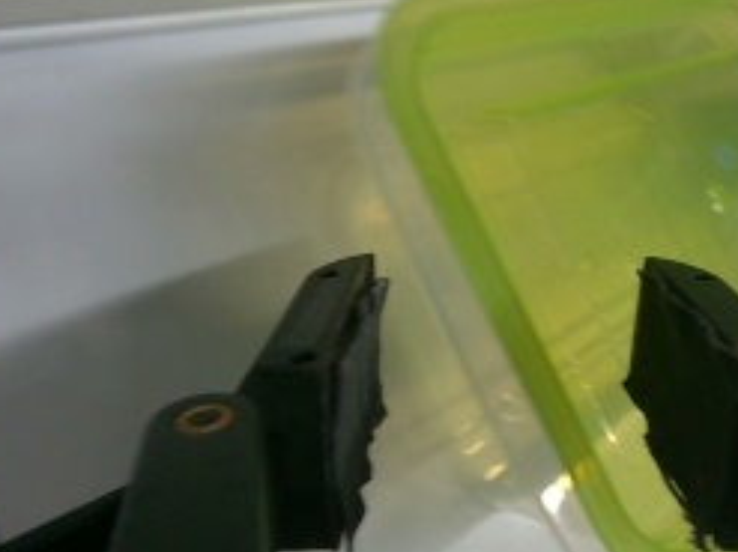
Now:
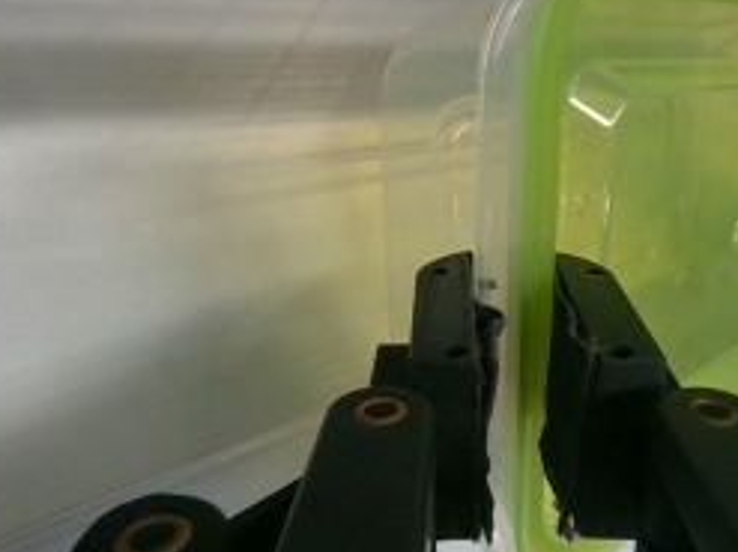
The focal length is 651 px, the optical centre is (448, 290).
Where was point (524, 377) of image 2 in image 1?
moved
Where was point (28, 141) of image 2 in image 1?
out of view
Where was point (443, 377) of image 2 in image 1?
on the gripper
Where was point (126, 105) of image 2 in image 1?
out of view
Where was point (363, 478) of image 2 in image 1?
on the gripper
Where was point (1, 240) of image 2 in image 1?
out of view
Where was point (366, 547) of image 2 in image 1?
on the gripper
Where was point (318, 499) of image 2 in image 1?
on the gripper
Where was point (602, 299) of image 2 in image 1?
on the gripper
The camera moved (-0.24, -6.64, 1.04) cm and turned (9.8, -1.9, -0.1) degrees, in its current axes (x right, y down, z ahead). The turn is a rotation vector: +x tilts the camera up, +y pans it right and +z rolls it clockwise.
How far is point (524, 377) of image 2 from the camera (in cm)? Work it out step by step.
In image 1: it moved, so can't triangulate
Estimated depth ≈ 9.4 cm
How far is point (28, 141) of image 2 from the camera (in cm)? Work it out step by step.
In image 1: out of view, so can't triangulate
Estimated depth ≈ 12.7 cm
